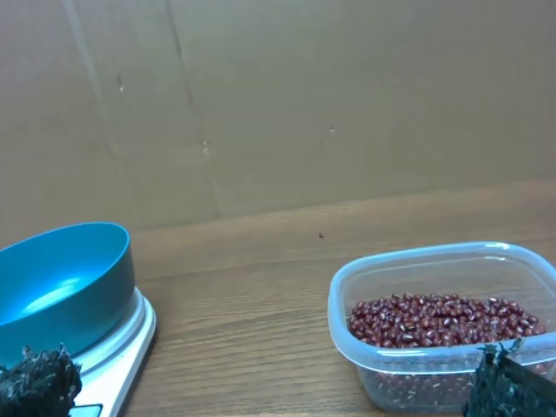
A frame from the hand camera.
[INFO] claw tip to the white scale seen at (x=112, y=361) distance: 30.5 cm
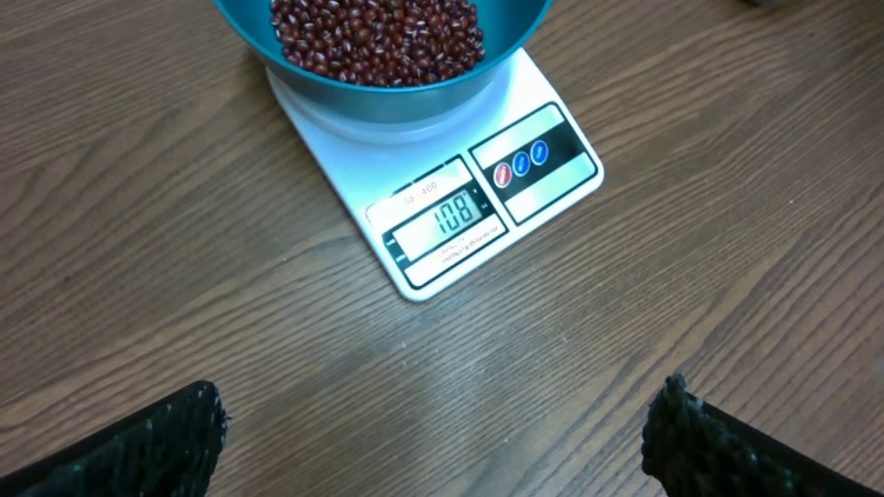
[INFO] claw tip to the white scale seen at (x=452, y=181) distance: 18.8 cm
